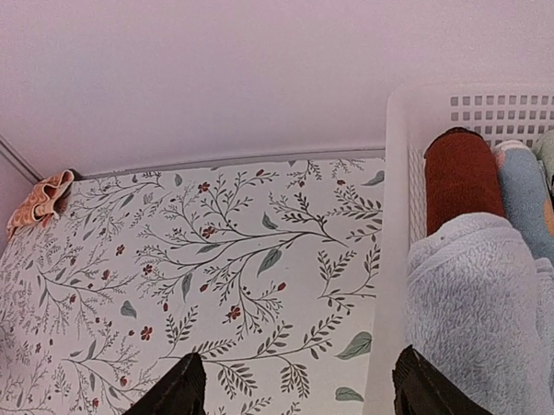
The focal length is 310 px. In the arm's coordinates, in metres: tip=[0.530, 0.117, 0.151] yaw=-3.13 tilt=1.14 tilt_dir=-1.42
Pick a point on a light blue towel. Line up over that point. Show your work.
Light blue towel: pixel (520, 175)
Going straight down, the gripper lands at: (359, 394)
Offset right in the image ~ 0.151 m
Offset up in the image ~ 0.119 m
Image right, in the arm's axes = (cos(yaw), sin(yaw)) = (cos(-3.13), sin(-3.13)) = (-1.000, -0.012)
Image up, in the arm's axes = (-sin(yaw), cos(yaw)) = (0.012, -1.000)
Move = offset right * image right + offset up * image up = 0.151 * (-1.000, -0.012) + 0.119 * (0.012, -1.000) = (-0.150, -0.121) m
Target = tip + move = (0.530, 0.117) + (-0.150, -0.121) = (0.380, -0.004) m
Length of the move = sqrt((-0.150)**2 + (-0.121)**2) = 0.193 m
Lined up before the move (within 0.02 m)? 0.193 >= 0.02, so no
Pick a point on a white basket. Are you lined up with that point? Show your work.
White basket: pixel (503, 112)
Going straight down, the gripper lands at: (359, 394)
Offset right in the image ~ 0.162 m
Offset up in the image ~ 0.173 m
Image right, in the arm's axes = (cos(yaw), sin(yaw)) = (cos(-3.13), sin(-3.13)) = (-1.000, -0.012)
Image up, in the arm's axes = (-sin(yaw), cos(yaw)) = (0.012, -1.000)
Move = offset right * image right + offset up * image up = 0.162 * (-1.000, -0.012) + 0.173 * (0.012, -1.000) = (-0.160, -0.175) m
Target = tip + move = (0.530, 0.117) + (-0.160, -0.175) = (0.370, -0.058) m
Length of the move = sqrt((-0.160)**2 + (-0.175)**2) = 0.237 m
Lined up (within 0.02 m)? 0.237 >= 0.02, so no
